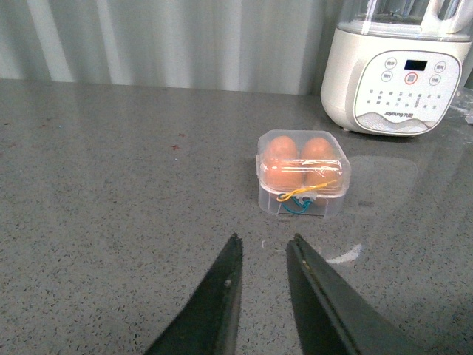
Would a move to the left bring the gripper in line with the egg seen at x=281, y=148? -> No
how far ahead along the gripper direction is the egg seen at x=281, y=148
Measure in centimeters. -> Approx. 24.1cm
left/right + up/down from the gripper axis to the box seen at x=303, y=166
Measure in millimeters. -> Right by 62mm and down by 71mm
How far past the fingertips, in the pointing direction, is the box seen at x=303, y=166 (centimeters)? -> Approx. 20.0cm
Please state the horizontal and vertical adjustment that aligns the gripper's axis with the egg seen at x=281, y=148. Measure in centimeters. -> Right by 4.5cm and down by 6.9cm
